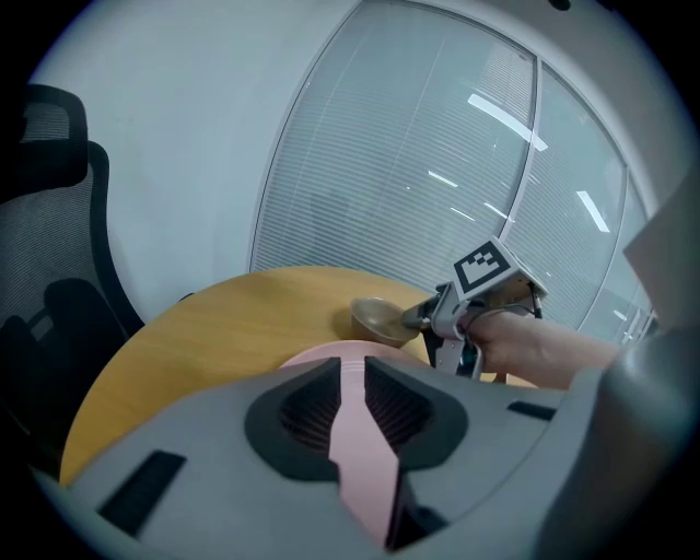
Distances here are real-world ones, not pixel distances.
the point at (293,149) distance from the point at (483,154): 78.8 cm
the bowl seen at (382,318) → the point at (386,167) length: 57.3 cm
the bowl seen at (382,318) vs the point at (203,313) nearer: the point at (203,313)
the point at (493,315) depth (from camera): 13.9 cm
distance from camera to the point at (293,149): 57.9 cm
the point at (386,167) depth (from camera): 55.0 cm
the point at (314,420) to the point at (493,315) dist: 18.7 cm
